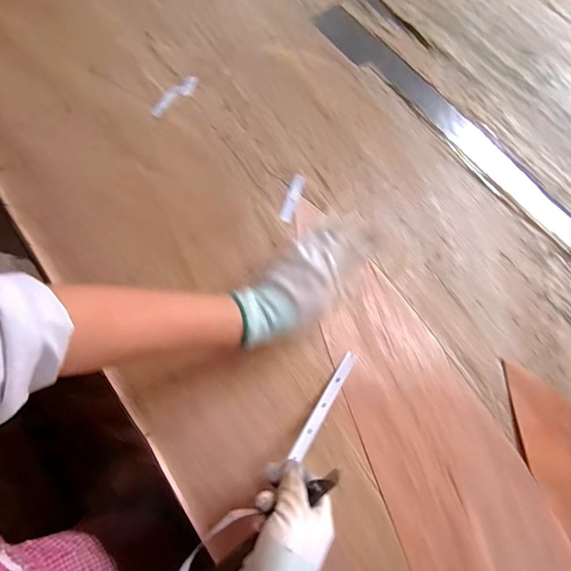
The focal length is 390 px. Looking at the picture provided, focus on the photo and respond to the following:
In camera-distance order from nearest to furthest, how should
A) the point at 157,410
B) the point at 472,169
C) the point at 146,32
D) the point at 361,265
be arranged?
the point at 361,265
the point at 157,410
the point at 472,169
the point at 146,32

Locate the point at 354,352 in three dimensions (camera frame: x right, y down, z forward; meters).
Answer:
(0.082, 0.080, 0.464)

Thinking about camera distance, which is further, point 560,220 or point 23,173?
point 23,173

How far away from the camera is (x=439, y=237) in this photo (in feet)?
1.656

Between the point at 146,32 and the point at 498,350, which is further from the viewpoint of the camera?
the point at 146,32

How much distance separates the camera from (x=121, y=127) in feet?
1.831

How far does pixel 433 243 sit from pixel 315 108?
252 millimetres

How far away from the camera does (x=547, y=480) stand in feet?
1.430

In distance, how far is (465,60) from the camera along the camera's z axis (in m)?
0.567

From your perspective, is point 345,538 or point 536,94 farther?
point 536,94

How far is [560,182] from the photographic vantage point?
0.521 metres

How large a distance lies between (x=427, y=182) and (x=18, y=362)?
0.493 meters

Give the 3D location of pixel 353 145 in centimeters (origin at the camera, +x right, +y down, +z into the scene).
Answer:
(9.4, -19.3, 53.2)

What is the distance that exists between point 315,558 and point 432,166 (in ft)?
1.561

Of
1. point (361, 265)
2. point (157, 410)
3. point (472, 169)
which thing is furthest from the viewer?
point (472, 169)

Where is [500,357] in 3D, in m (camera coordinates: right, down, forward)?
(0.255, 0.086, 0.461)

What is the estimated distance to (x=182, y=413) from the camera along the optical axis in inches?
18.53

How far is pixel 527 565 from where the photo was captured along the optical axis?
0.423 metres

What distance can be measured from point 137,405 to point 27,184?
35.9cm

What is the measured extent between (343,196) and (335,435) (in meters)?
0.299

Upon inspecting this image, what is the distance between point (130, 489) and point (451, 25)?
47.93 inches

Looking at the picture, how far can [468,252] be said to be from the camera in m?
0.498

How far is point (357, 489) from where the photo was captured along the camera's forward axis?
0.430m
